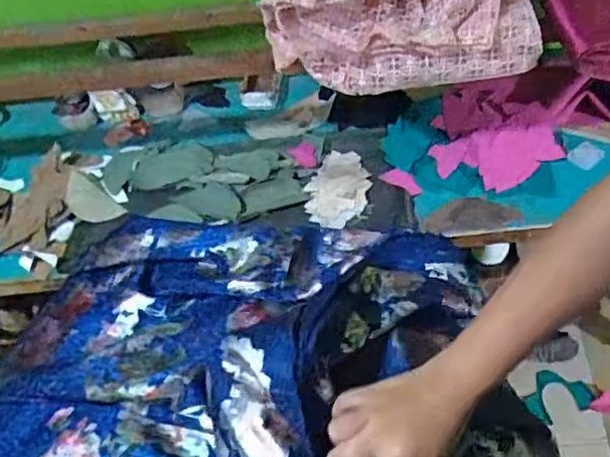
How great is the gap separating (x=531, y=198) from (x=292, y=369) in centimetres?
53.1

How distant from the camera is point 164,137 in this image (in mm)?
1092

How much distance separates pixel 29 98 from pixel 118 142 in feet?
0.562

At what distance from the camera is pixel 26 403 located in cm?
67.9

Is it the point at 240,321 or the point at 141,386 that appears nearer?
the point at 141,386

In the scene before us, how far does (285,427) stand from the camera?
49.7 cm

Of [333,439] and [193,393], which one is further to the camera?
[193,393]

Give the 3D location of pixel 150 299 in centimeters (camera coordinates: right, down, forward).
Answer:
(-16.8, 7.6, 70.9)

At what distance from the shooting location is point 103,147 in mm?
1109

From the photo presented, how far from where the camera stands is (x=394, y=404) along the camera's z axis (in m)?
0.470

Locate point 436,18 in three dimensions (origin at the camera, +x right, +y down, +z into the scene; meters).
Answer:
(0.146, -0.235, 0.619)

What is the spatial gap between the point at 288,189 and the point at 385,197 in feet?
0.491

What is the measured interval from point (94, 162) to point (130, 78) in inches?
10.26

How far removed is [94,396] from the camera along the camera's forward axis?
62.7cm

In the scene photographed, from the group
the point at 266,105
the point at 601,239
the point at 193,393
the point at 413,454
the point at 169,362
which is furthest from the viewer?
the point at 266,105

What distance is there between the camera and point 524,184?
0.870m

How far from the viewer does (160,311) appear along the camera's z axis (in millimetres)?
703

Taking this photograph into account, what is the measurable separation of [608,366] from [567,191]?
61.1 centimetres

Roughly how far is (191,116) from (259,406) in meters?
0.759

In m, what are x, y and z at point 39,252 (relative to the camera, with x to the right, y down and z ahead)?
(-0.375, 0.029, 0.935)

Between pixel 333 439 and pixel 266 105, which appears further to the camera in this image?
pixel 266 105

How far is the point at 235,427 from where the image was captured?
50.6cm

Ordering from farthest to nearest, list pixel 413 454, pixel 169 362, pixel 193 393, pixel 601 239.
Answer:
1. pixel 169 362
2. pixel 193 393
3. pixel 413 454
4. pixel 601 239
